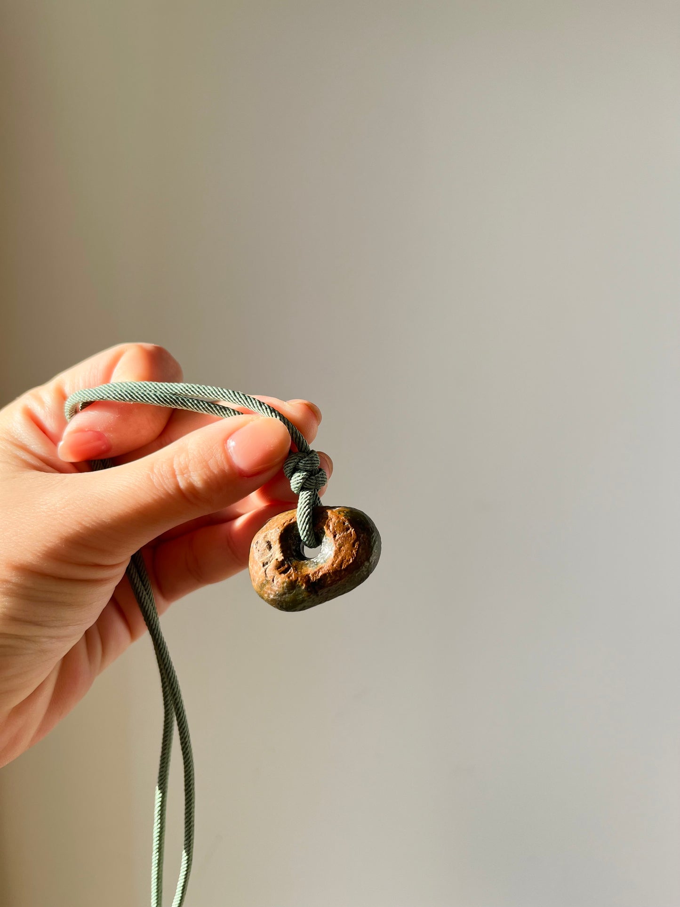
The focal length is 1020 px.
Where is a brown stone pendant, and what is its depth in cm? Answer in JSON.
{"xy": [317, 570], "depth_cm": 26.2}
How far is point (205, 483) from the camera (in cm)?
26.9
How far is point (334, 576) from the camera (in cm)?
26.1
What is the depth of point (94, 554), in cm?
28.5
